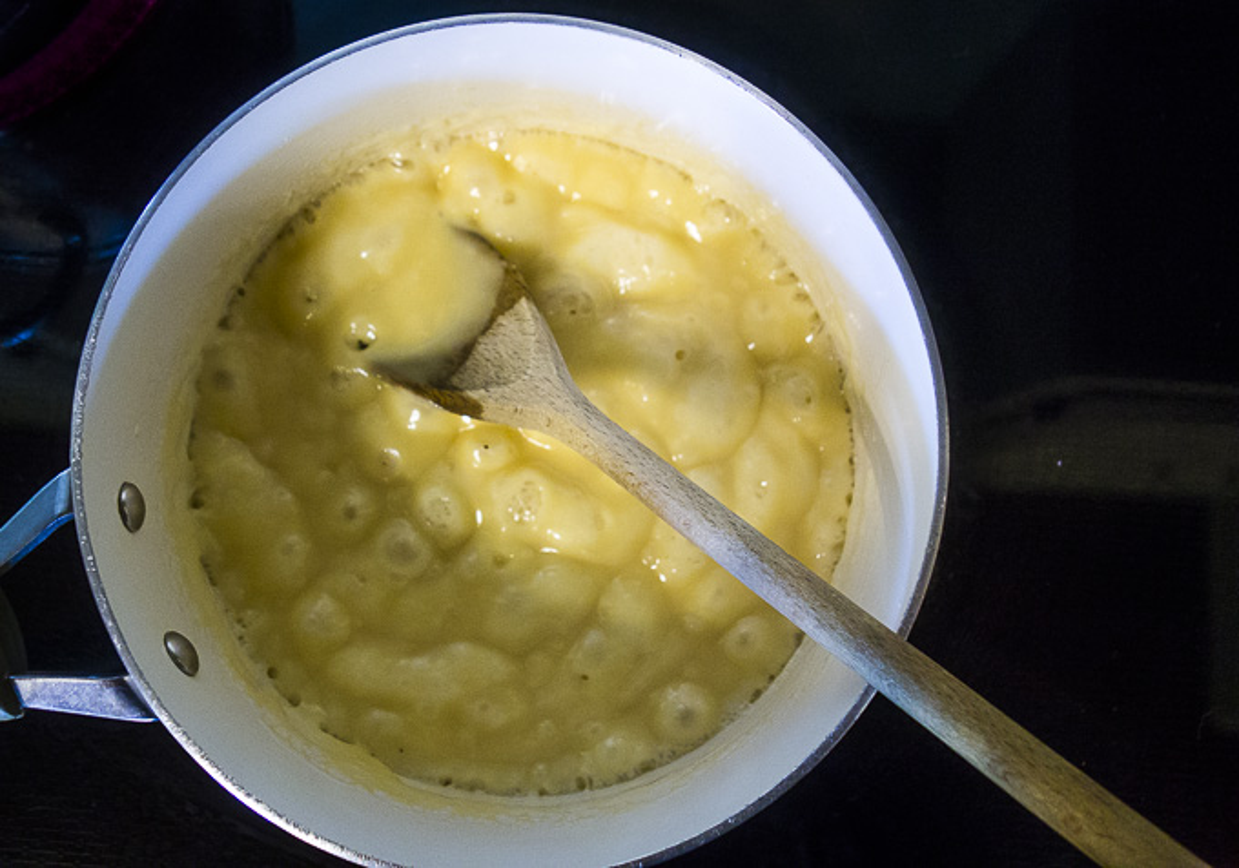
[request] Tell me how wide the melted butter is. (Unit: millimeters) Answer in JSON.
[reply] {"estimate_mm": 155}
